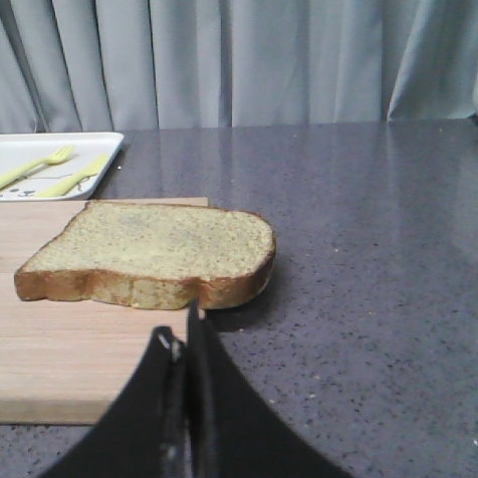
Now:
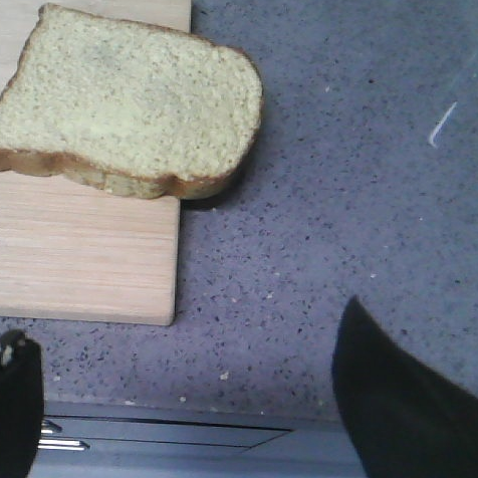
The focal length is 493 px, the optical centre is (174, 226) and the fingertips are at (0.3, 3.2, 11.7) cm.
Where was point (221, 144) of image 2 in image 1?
[239, 259]
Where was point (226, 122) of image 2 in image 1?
[242, 248]
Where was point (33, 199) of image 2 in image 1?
[63, 316]
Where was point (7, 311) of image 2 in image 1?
[19, 408]
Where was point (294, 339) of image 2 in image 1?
[350, 435]
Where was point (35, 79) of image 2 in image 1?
[77, 235]
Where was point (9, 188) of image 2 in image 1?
[41, 310]
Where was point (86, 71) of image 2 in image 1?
[120, 228]
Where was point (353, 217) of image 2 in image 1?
[389, 330]
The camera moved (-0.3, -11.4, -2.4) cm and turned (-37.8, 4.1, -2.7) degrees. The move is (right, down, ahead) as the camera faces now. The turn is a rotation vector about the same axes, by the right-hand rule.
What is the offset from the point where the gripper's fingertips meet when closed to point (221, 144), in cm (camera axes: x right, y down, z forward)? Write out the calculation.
Match in image 1: (239, 259)
Lens distortion: small
With the camera's turn undone = (239, 259) rotated by (37.8, -4.1, 2.7) degrees = (218, -102)
Parallax in y = -102 - 144 = -246 px
Pixels from centre = -102 - 226 = -328 px
Depth = (focal length · move down - pixels from centre · move ahead) / parallax = (493 · (-11.4) - (-328) · (-2.4)) / (-246) = (-5620.2 - 787.2) / (-246) = -6407.4 / (-246) = 26.0 cm
Right of the camera = (x - centre x) · depth / focal length = (221 - 174) · 26.0 / 493 = 2.5 cm
Down from the camera = (y - centre y) · depth / focal length = (144 - 226) · 26.0 / 493 = -4.3 cm
From the fingertips = (right, down, depth) - fingertips = (2.5, -4.3, 26.0) - (0.3, 3.2, 11.7) = (2.2, -7.5, 14.3) cm
Between the fingers? no
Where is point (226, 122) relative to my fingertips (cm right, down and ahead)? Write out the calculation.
Match in image 1: (242, 248)
Lens distortion: small
With the camera's turn undone = (242, 248) rotated by (37.8, -4.1, 2.7) degrees = (224, -117)
Parallax in y = -117 - 122 = -239 px
Pixels from centre = -117 - 226 = -343 px
Depth = (focal length · move down - pixels from centre · move ahead) / parallax = (493 · (-11.4) - (-343) · (-2.4)) / (-239) = (-5620.2 - 823.2) / (-239) = -6443.4 / (-239) = 27.0 cm
Right of the camera = (x - centre x) · depth / focal length = (226 - 174) · 27.0 / 493 = 2.8 cm
Down from the camera = (y - centre y) · depth / focal length = (122 - 226) · 27.0 / 493 = -5.7 cm
From the fingertips = (right, down, depth) - fingertips = (2.8, -5.7, 27.0) - (0.3, 3.2, 11.7) = (2.5, -8.9, 15.3) cm
Between the fingers? no
